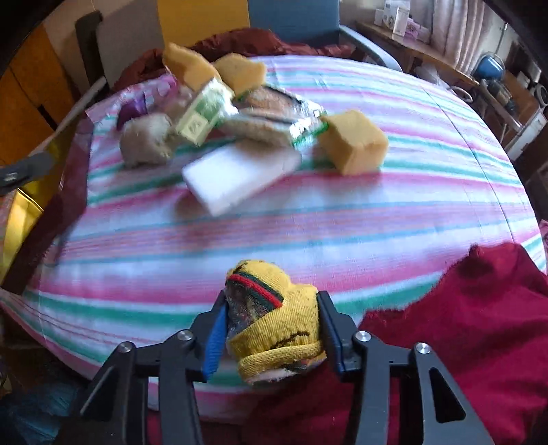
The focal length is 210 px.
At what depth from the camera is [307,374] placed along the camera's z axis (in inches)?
4.83

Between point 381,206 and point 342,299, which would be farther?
point 381,206

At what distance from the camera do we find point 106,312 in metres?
0.143

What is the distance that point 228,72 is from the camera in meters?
0.212

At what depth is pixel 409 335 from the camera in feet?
0.376

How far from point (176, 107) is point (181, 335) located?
0.821 feet

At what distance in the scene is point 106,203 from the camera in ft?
0.617

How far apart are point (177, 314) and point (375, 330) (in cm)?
14.6

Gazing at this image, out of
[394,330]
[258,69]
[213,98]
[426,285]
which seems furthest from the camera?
[258,69]

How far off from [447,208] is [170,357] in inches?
10.50

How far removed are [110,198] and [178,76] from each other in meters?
0.161

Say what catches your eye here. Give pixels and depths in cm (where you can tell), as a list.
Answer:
- rolled yellow sock (274, 315): 9.4 cm
- red cloth (462, 329)
- white sponge block (236, 178): 16.1 cm

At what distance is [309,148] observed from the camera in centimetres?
20.3

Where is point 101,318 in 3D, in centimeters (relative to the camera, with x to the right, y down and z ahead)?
(-16.3, 7.5, 14.1)

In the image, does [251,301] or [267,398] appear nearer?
[251,301]

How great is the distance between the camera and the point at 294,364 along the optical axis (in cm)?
9.1

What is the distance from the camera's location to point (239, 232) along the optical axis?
6.68 inches

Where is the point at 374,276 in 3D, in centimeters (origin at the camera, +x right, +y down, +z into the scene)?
(8.0, 2.9, 15.1)
